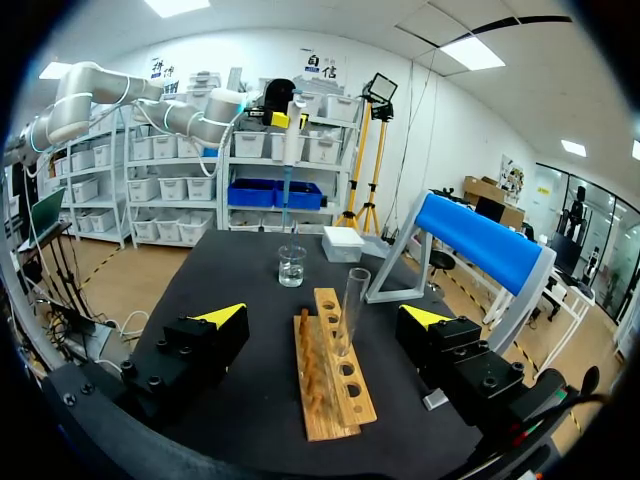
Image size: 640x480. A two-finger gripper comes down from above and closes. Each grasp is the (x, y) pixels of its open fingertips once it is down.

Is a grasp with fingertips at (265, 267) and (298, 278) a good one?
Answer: No

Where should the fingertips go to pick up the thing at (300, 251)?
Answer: [[274, 261], [308, 263]]

